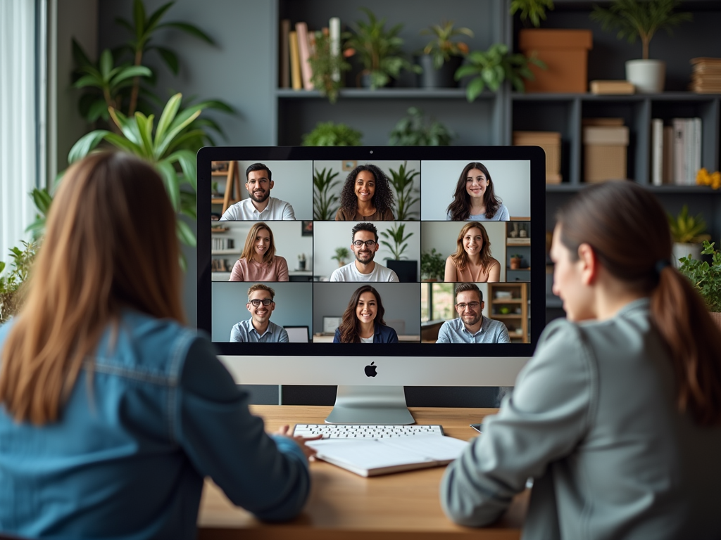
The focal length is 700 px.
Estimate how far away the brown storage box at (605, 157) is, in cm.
339.5
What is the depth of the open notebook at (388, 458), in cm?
120.5
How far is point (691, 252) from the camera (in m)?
3.26
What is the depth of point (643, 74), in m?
3.34
